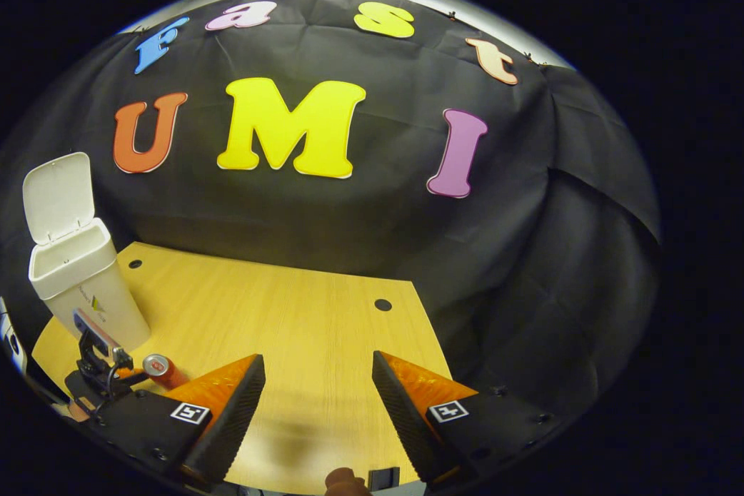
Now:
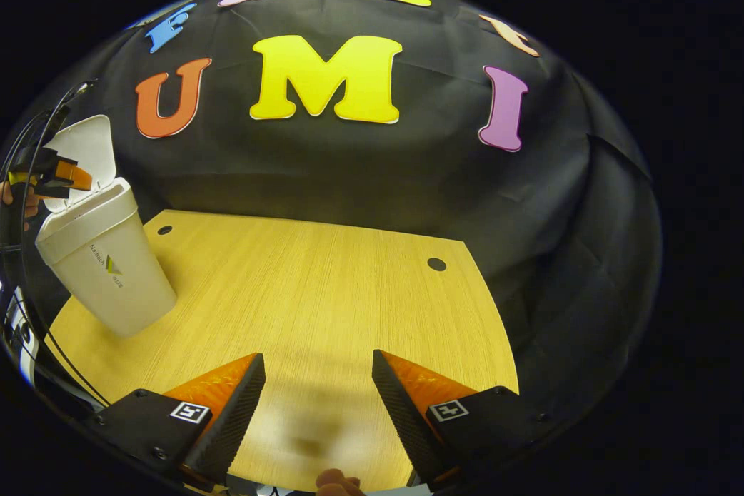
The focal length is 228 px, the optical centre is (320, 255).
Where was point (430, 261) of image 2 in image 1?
[377, 302]
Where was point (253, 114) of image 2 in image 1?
[220, 163]
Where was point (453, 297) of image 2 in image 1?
[397, 335]
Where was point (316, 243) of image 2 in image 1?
[273, 285]
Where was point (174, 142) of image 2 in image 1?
[147, 179]
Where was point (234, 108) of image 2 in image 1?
[204, 151]
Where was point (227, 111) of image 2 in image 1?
[197, 154]
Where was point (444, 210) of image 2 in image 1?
[392, 254]
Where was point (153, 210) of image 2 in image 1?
[124, 242]
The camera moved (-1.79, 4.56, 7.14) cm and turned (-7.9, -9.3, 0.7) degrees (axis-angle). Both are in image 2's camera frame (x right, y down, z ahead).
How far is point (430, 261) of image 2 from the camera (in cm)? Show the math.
Match in image 1: (377, 302)
Lens distortion: too large to triangulate
Depth ≈ 57.4 cm
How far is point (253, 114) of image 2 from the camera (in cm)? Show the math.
Match in image 1: (220, 163)
Lens distortion: too large to triangulate
Depth ≈ 45.4 cm
